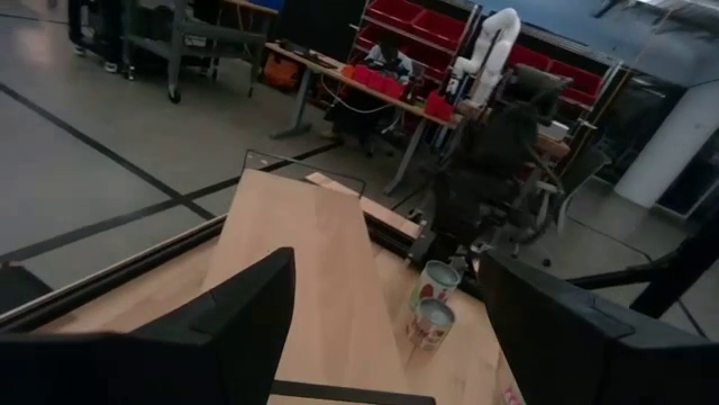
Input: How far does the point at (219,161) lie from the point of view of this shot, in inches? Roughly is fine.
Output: About 108in.
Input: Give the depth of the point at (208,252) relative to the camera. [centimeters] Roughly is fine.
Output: About 61cm.
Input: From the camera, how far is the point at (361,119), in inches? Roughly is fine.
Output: About 139in.
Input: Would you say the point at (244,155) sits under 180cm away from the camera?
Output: No.
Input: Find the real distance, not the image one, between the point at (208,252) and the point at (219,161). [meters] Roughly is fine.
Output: About 2.34m.
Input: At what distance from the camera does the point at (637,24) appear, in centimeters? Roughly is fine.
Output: About 419cm.
